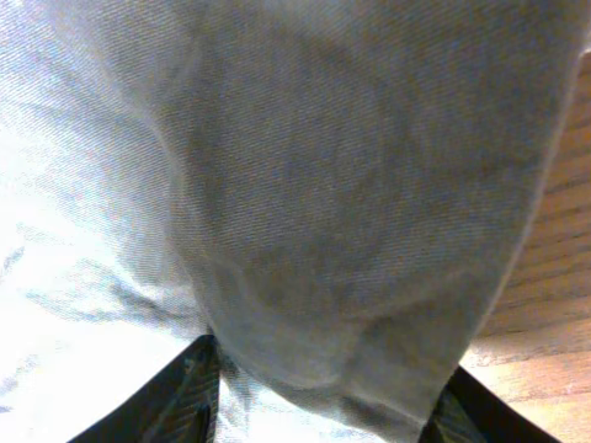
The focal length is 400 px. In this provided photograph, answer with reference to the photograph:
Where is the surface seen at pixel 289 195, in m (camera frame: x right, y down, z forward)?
(-0.001, -0.005, 0.083)

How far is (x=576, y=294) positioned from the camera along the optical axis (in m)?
0.087

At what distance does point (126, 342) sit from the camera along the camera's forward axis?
0.108m

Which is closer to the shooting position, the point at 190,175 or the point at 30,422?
the point at 190,175

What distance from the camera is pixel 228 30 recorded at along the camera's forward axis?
0.075 meters

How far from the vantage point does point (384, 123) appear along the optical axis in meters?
0.076

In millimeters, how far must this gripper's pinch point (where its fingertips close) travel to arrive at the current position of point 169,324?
37

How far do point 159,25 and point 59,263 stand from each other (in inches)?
2.55

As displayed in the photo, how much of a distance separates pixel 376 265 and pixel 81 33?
0.075 metres

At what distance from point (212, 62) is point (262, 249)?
0.039 meters

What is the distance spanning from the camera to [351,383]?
0.094m

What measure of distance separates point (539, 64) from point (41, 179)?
10.7cm

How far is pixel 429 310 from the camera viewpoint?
8.7 centimetres

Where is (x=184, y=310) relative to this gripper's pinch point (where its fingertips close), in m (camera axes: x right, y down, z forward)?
(-0.031, -0.012, 0.006)

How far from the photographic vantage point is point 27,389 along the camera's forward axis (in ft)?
0.397

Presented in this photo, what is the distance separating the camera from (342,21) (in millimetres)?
72

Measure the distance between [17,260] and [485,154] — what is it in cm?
11.4

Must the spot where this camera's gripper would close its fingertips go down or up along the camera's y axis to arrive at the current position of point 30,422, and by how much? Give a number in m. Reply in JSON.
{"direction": "down", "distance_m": 0.028}

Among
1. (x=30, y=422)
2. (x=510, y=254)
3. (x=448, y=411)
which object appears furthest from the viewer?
(x=30, y=422)

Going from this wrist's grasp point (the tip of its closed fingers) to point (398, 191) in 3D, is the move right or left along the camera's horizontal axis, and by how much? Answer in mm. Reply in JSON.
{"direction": "right", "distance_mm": 18}

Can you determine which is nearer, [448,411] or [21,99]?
[448,411]

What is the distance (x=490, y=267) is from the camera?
8.2cm

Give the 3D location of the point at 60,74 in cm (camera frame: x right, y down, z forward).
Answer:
(-4.9, -3.1, 8.4)

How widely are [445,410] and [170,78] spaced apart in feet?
0.255

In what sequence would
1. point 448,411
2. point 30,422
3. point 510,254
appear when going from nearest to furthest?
point 448,411 < point 510,254 < point 30,422

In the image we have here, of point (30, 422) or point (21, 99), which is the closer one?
point (21, 99)

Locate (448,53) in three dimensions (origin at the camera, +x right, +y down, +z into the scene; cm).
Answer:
(2.7, -3.0, 6.9)
